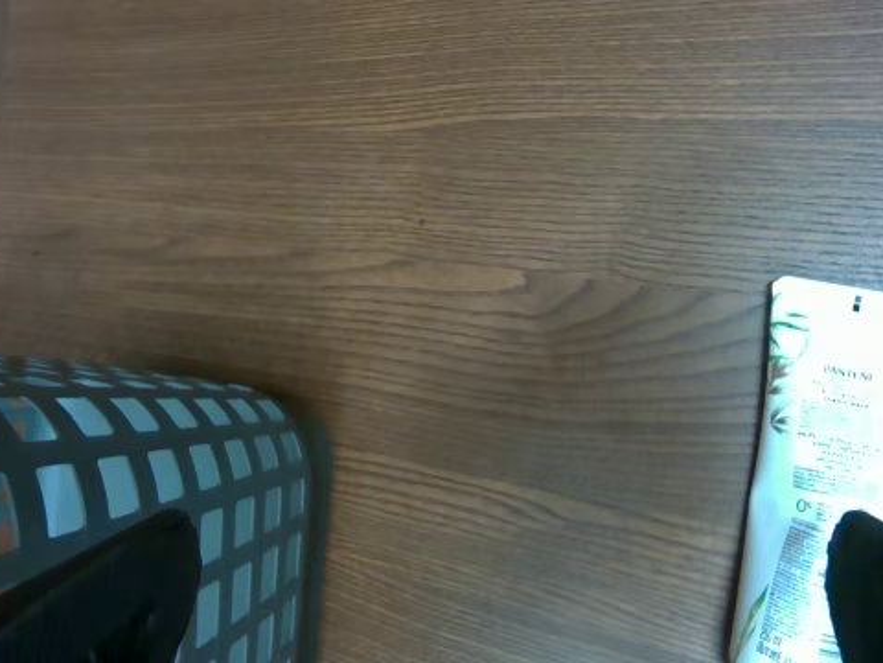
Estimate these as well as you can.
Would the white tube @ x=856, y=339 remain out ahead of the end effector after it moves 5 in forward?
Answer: yes
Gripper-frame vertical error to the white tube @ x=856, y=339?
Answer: 2.1 in down
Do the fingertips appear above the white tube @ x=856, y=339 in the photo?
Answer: no
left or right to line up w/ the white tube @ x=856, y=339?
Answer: right
